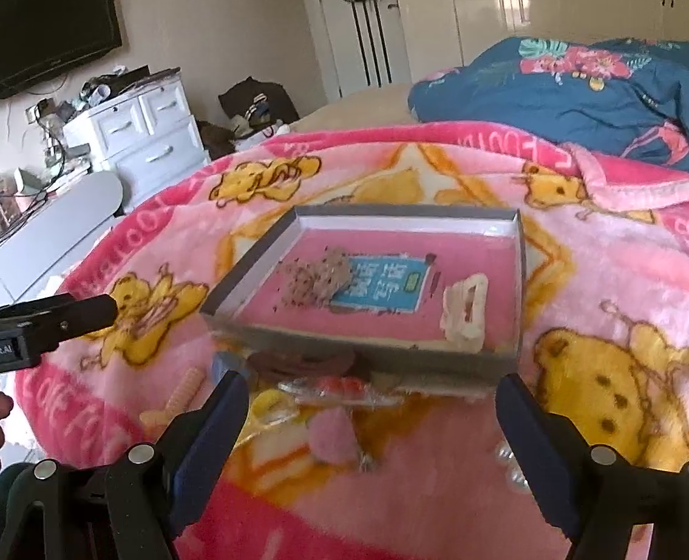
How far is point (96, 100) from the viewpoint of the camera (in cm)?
117.9

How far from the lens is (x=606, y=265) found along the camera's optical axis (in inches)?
12.99

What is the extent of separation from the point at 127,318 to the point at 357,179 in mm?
440

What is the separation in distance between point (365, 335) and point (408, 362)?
67 millimetres

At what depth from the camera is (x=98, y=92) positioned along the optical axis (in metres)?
1.176

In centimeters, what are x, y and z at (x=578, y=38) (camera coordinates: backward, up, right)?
(-175.1, 165.0, 153.9)

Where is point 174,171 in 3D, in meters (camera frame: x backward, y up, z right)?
(-1.503, 0.482, -0.769)

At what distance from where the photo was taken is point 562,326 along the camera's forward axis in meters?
0.292

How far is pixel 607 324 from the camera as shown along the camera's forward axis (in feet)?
0.903

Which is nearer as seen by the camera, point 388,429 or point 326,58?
point 388,429

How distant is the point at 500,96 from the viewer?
58.1 cm

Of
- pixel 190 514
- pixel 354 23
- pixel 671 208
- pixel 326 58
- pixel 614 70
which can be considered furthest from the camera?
pixel 326 58

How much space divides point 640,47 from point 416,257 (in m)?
1.062

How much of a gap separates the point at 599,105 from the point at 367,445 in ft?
2.053

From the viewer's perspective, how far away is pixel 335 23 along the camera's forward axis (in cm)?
285.9

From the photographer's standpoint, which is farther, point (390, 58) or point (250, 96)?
point (390, 58)

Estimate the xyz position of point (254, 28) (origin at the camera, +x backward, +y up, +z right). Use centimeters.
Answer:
(-226.2, 186.4, -71.0)

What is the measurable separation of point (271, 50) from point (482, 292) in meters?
2.922

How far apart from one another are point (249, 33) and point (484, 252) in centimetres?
269.2

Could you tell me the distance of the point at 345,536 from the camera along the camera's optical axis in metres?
0.195

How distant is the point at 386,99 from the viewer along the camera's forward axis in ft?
4.308

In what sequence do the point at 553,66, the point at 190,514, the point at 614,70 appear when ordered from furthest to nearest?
1. the point at 553,66
2. the point at 614,70
3. the point at 190,514
